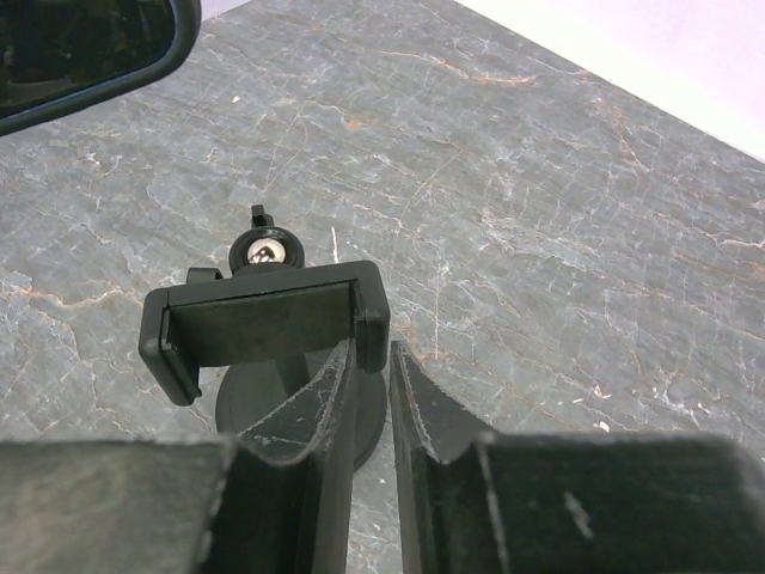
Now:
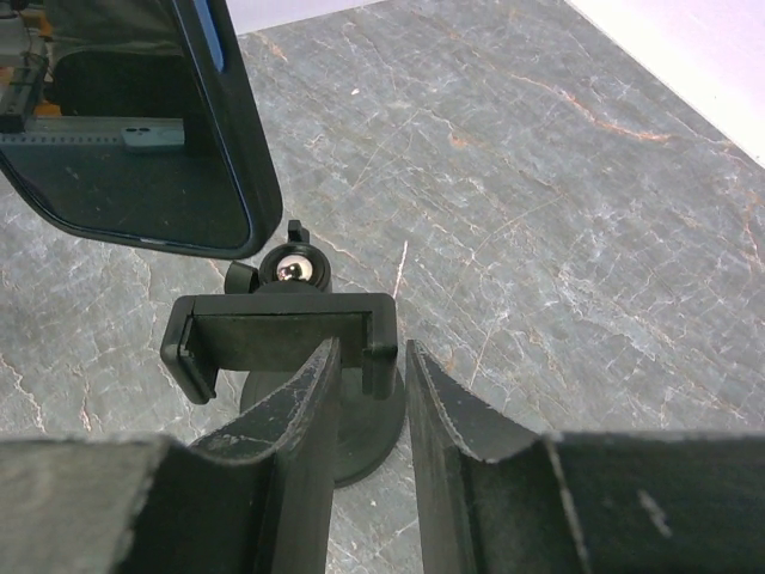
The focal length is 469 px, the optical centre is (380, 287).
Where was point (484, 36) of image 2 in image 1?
[345, 22]
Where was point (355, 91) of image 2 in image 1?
[236, 98]
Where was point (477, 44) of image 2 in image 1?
[341, 31]
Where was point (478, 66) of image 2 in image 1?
[348, 50]
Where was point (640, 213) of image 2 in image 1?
[533, 148]
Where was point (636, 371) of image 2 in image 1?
[574, 284]
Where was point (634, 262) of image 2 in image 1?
[542, 191]
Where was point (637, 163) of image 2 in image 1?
[517, 105]
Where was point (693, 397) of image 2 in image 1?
[627, 292]
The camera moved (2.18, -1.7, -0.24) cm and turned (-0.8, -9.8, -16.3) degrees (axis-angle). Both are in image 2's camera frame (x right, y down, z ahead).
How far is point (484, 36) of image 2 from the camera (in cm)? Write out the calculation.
In image 1: (345, 22)
Lens distortion: small
With the camera's turn undone = (345, 22) rotated by (0.8, 9.8, 16.3) degrees = (503, 21)
Shift in x = 503 - 484 = 19 px
Pixels from centre = 503 - 380 = 123 px
Depth = (focal length × move right - pixels from centre × move ahead) / shift = (469 × 2.18 - 123 × (-0.24)) / 19 = (1022.42 - (-29.52)) / 19 = 1051.94 / 19 = 55.4 cm
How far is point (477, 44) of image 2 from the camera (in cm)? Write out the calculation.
In image 1: (341, 31)
Lens distortion: small
With the camera's turn undone = (341, 31) rotated by (0.8, 9.8, 16.3) degrees = (496, 30)
Shift in x = 496 - 477 = 19 px
Pixels from centre = 496 - 380 = 116 px
Depth = (focal length × move right - pixels from centre × move ahead) / shift = (469 × 2.18 - 116 × (-0.24)) / 19 = (1022.42 - (-27.84)) / 19 = 1050.26 / 19 = 55.3 cm
